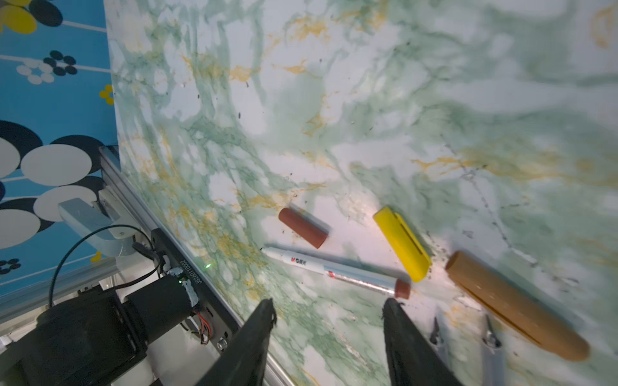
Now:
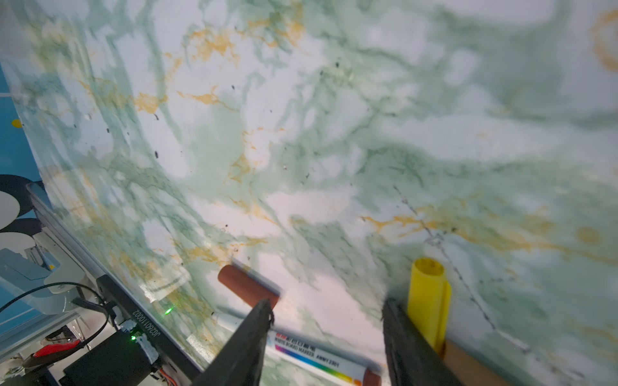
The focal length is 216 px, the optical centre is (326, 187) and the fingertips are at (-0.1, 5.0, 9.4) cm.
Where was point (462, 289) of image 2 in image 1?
[487, 215]
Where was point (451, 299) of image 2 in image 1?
[477, 225]
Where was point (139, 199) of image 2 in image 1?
[212, 155]
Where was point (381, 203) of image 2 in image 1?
[428, 148]
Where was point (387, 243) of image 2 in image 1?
[430, 180]
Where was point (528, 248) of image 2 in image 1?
[540, 178]
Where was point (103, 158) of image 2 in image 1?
[186, 120]
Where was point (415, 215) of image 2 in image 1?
[454, 156]
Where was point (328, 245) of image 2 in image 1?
[379, 186]
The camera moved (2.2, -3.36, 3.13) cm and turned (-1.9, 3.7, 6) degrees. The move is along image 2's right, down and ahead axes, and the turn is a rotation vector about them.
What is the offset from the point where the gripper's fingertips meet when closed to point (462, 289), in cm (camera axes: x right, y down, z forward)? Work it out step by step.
In image 1: (487, 215)
Lens distortion: small
With the camera's turn undone = (487, 215) rotated by (1.9, -3.7, -6) degrees = (467, 191)
Parallax in y = 191 - 289 = -98 px
Pixels from centre = 191 - 187 = 4 px
Depth = (focal length × move down - pixels from centre × move ahead) / parallax = (216 × (-3.36) - 4 × 3.13) / (-98) = (-725.76 - 12.52) / (-98) = -738.28 / (-98) = 7.5 cm
Right of the camera ≈ 4.7 cm
Down from the camera ≈ 3.3 cm
From the fingertips = (right, down, depth) - fingertips = (4.7, 3.3, 7.5) - (-0.1, 5.0, 9.4) = (4.8, -1.7, -1.9) cm
Is that point where the fingertips would close? no
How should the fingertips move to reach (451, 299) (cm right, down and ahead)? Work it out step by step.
In image 1: (477, 225)
Lens distortion: small
With the camera's turn undone = (477, 225) rotated by (1.9, -3.7, -6) degrees = (459, 202)
Parallax in y = 202 - 299 = -97 px
Pixels from centre = 202 - 187 = 15 px
Depth = (focal length × move down - pixels from centre × move ahead) / parallax = (216 × (-3.36) - 15 × 3.13) / (-97) = (-725.76 - 46.95) / (-97) = -772.71 / (-97) = 8.0 cm
Right of the camera ≈ 4.6 cm
Down from the camera ≈ 3.9 cm
From the fingertips = (right, down, depth) - fingertips = (4.6, 3.9, 8.0) - (-0.1, 5.0, 9.4) = (4.7, -1.1, -1.4) cm
Is that point where the fingertips would close? maybe
